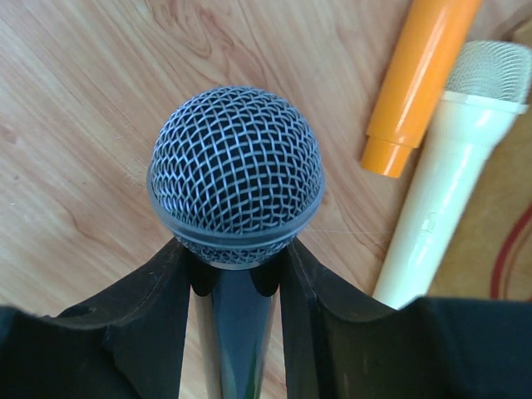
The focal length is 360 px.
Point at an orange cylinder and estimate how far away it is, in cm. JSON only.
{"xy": [438, 20], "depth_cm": 18.5}
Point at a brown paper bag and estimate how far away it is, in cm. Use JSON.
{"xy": [517, 257], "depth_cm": 20.4}
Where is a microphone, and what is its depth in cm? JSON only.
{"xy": [480, 107], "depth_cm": 19.2}
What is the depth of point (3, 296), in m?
0.197
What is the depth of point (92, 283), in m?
0.209
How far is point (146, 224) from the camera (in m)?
0.206
